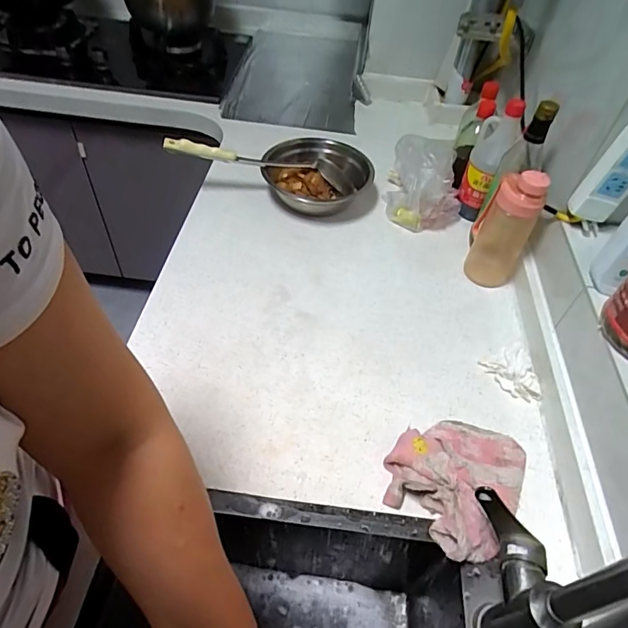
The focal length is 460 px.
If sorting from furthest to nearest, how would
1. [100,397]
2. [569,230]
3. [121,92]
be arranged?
[121,92] > [569,230] > [100,397]

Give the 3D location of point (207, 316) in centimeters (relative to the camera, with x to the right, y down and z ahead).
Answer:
(-15.7, 0.4, 67.8)

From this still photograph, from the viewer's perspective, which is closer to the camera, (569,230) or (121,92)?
(569,230)

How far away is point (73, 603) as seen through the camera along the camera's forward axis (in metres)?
0.443

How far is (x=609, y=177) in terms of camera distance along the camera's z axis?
0.654 metres

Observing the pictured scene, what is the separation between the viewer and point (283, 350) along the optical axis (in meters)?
0.652

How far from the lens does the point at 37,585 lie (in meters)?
0.357

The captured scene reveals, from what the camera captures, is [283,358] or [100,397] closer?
[100,397]

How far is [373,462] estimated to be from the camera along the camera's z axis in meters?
0.562

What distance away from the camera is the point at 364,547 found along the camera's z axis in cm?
55.7

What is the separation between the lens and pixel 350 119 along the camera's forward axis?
56.13 inches

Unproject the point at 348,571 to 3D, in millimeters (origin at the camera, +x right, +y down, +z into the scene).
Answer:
(47, 353, 632)

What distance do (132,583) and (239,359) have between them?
0.339 metres

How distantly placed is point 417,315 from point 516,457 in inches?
9.93

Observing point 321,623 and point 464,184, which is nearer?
point 321,623

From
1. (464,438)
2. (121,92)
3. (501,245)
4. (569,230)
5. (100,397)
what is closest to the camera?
(100,397)

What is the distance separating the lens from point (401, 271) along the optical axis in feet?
2.624

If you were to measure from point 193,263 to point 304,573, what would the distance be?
0.500 metres

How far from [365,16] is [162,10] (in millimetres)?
1115

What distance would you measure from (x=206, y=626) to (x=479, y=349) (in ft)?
1.710

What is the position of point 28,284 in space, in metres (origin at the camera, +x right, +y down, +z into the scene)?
(-0.139, -0.014, 0.224)

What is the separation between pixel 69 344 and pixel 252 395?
13.71 inches

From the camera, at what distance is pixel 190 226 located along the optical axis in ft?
2.723
